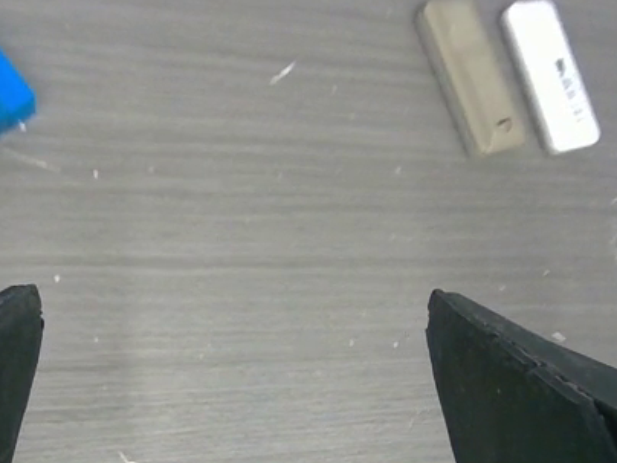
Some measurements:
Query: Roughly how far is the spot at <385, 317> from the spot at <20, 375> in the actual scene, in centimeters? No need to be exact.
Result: Roughly 37 centimeters.
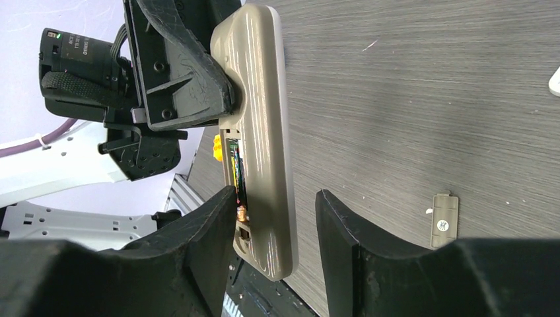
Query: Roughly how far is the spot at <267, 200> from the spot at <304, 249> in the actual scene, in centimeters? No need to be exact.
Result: Roughly 32 centimeters.
